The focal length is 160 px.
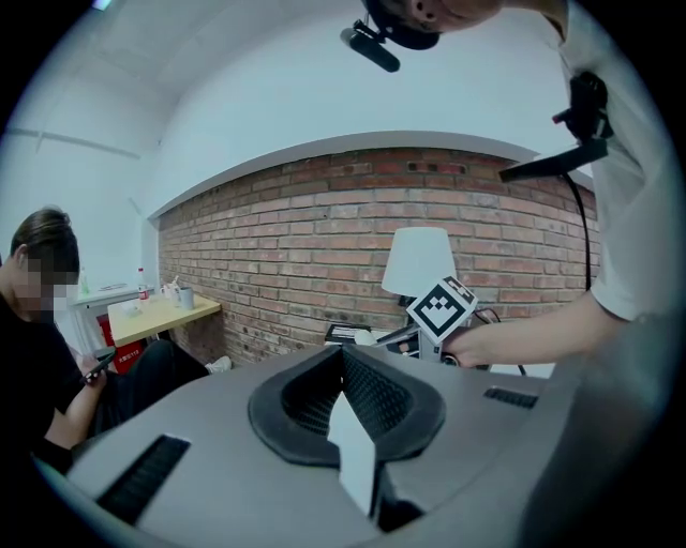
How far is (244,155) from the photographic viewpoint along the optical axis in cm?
54.5

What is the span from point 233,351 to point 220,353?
179 millimetres

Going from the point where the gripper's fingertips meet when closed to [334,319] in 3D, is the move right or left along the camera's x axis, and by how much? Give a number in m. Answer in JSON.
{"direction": "left", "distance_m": 0.034}

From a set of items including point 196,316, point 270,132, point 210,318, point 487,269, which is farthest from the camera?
point 210,318

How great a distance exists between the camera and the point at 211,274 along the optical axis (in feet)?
2.784

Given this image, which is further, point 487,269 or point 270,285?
point 270,285

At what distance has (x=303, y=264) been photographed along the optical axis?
2.178ft

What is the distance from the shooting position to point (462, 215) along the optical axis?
18.83 inches

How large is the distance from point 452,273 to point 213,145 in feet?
4.036

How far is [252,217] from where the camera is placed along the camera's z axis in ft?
2.386

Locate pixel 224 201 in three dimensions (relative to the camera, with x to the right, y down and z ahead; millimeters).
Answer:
(-682, -404, 782)

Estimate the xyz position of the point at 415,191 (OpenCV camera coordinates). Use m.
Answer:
(0.268, -0.289, 0.520)

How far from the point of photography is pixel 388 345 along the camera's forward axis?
0.230m

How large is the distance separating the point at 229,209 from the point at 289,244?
475 mm

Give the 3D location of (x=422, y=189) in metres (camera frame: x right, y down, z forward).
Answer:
(0.295, -0.292, 0.512)

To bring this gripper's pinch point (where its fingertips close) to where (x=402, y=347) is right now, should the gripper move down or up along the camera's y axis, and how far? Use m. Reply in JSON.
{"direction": "down", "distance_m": 0.062}

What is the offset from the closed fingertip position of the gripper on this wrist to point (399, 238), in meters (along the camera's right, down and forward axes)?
(0.145, -0.139, 0.297)

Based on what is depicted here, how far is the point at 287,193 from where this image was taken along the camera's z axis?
66.2 cm

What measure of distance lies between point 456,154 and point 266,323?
111.3 centimetres

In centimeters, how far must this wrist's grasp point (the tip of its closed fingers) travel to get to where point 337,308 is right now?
53.5

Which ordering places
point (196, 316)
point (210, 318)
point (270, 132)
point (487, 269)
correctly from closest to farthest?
point (487, 269) < point (270, 132) < point (196, 316) < point (210, 318)

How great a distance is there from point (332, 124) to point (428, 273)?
56.3 cm

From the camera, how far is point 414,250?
37.6 cm

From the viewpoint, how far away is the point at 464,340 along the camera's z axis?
0.185 metres

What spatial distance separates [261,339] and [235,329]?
0.670 ft

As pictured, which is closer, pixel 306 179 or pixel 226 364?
pixel 306 179

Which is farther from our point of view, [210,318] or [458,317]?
[210,318]
